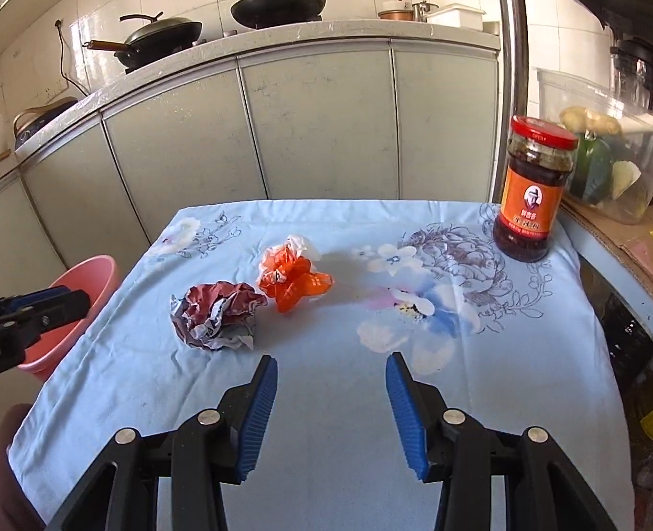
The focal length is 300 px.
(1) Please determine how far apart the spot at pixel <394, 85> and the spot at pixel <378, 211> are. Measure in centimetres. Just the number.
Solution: 57.6
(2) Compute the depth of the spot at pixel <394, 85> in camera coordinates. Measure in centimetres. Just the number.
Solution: 68.8
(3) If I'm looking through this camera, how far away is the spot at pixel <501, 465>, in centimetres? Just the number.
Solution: 5.6
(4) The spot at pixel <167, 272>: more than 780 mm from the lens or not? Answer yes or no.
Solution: No.
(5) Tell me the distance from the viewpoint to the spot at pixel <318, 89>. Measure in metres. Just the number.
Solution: 0.664
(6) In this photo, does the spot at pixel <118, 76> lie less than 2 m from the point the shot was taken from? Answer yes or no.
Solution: Yes.
